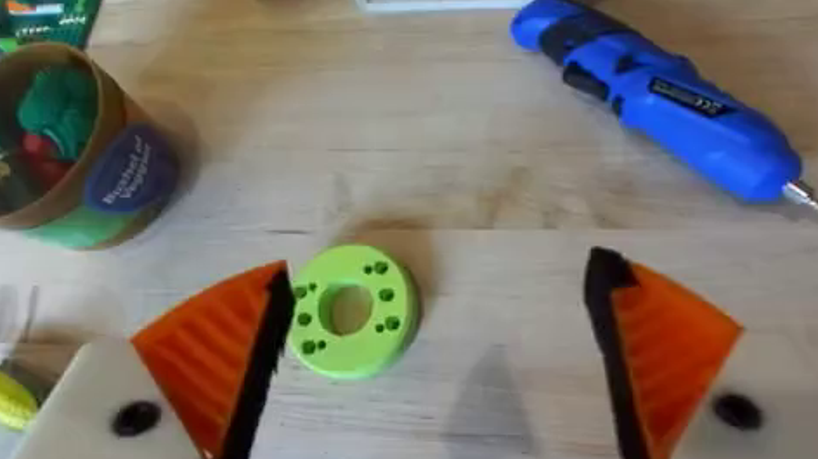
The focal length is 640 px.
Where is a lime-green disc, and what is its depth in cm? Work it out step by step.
Position in the image: (354, 355)
Endpoints: (348, 379), (360, 244)
Apparent size = √((360 − 348)² + (379 − 244)²) = 136 px
Real size ≈ 9.0 cm
Distance from the camera = focal length × real size ÷ apparent size = 640 × 9.0 ÷ 136 = 42.4 cm
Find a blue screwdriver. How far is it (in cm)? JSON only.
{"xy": [725, 139], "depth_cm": 37.2}
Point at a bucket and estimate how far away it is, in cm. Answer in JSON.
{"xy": [111, 193], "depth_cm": 45.0}
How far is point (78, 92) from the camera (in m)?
0.441
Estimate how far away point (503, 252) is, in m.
0.428
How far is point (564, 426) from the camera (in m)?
0.380
